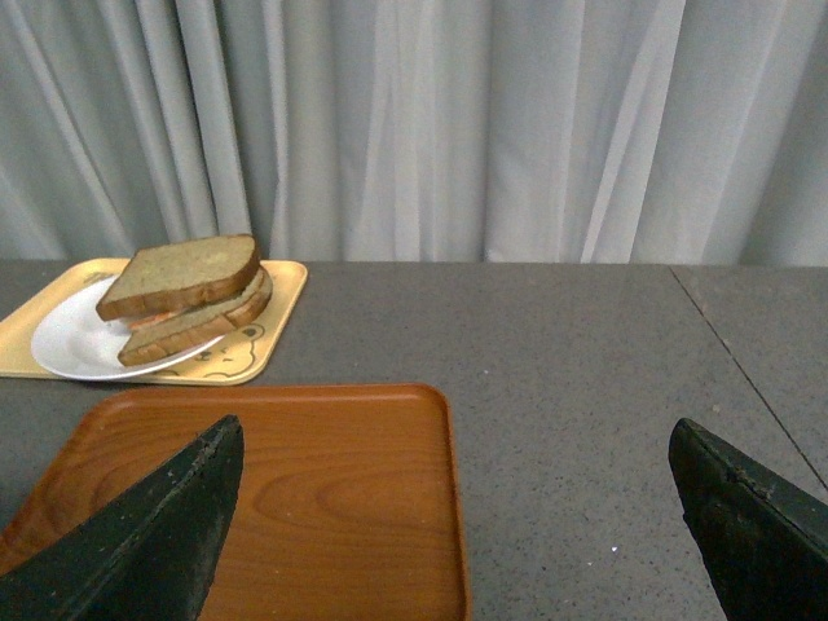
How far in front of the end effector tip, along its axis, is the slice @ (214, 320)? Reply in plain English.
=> The remaining forward travel before the fingers are even with the slice @ (214, 320) is 32.1 centimeters.
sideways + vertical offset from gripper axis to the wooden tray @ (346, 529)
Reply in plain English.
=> The gripper is lined up with the wooden tray @ (346, 529) once it moves 5.5 centimeters to the left and 23.0 centimeters down.
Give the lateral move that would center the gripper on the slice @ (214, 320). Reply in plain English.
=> Measured left/right from the fingertips, the slice @ (214, 320) sits 18.9 centimeters to the left.
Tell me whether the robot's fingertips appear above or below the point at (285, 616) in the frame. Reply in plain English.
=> In the frame, the robot's fingertips are above the point at (285, 616).
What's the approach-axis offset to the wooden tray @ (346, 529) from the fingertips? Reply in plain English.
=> Only counting the approach direction, the wooden tray @ (346, 529) is forward of the fingertip plane by 15.4 centimeters.
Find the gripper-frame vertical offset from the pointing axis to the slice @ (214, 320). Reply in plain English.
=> The up/down move of the end effector in its own frame that lines it up with the slice @ (214, 320) is 16.4 centimeters down.
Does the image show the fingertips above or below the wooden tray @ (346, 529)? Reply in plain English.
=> In the image, the fingertips are above the wooden tray @ (346, 529).
